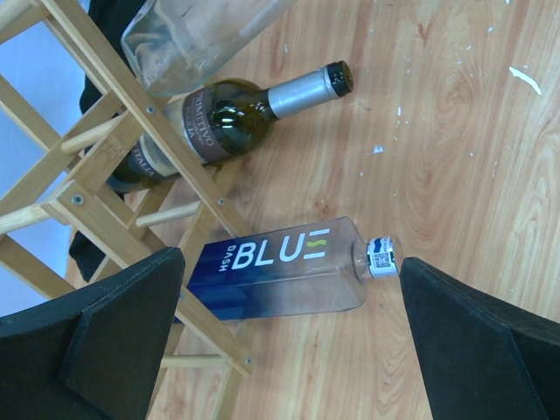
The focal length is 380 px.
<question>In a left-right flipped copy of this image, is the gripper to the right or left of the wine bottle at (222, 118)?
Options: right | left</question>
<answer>left</answer>
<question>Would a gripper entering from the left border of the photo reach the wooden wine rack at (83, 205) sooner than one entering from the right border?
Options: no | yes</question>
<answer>yes</answer>
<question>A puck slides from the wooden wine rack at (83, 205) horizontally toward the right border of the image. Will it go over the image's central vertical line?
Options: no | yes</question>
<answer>yes</answer>
